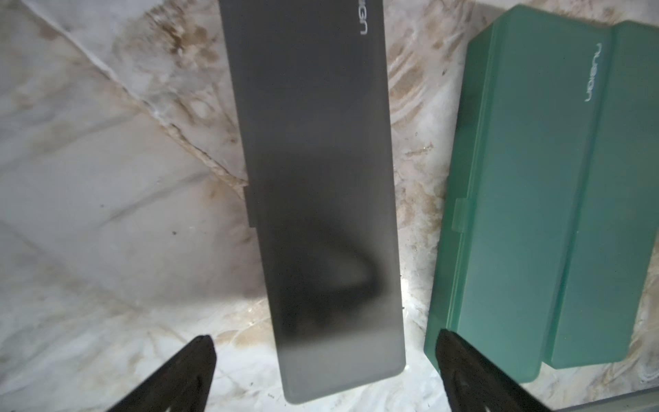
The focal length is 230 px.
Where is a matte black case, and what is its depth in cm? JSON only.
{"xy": [307, 59], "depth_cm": 9.8}
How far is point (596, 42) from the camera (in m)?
0.120
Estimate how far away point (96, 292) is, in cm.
11.6
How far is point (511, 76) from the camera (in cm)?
11.4
